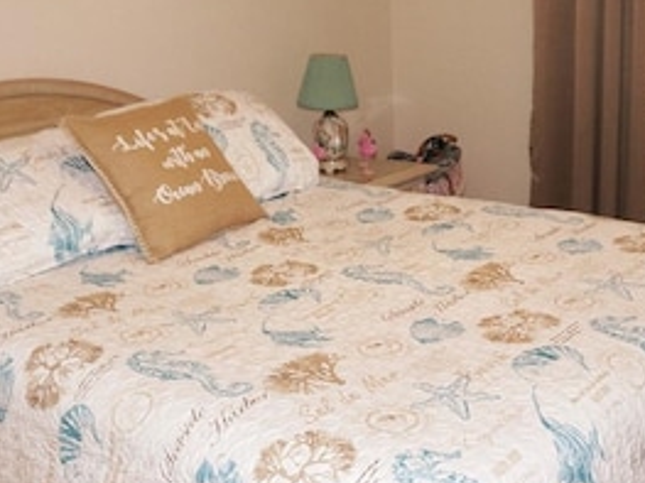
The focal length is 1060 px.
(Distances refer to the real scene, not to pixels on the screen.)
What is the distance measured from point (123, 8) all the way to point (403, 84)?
1462mm

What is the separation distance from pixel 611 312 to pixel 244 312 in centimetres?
74

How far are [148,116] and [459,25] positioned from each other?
180 centimetres

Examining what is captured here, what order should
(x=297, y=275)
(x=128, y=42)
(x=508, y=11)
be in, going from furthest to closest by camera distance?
(x=508, y=11) → (x=128, y=42) → (x=297, y=275)

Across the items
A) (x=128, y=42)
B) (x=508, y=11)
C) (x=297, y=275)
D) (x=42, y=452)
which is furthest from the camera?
(x=508, y=11)

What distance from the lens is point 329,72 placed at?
147 inches

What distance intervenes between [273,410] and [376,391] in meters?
0.18

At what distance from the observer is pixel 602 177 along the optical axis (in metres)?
3.84

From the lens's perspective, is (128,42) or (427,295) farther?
(128,42)

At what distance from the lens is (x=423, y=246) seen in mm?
2627

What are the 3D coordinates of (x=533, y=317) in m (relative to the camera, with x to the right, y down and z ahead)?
(0.42, 0.15, 2.09)

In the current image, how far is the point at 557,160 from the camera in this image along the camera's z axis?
13.1 feet

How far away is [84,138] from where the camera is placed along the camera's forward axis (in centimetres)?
268

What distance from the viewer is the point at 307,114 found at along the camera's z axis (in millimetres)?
4074

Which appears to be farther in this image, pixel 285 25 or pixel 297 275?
pixel 285 25

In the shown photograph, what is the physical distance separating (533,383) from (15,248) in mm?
1281

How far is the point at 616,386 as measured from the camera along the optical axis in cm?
181

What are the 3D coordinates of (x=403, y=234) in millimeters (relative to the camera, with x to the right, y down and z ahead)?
(210, -19, 2744)

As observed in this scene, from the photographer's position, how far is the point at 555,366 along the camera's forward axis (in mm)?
1852

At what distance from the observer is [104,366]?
6.39 ft

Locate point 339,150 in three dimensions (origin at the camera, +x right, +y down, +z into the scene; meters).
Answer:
(0.06, -0.33, 3.83)

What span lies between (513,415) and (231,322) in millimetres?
681

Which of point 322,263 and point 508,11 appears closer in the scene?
point 322,263
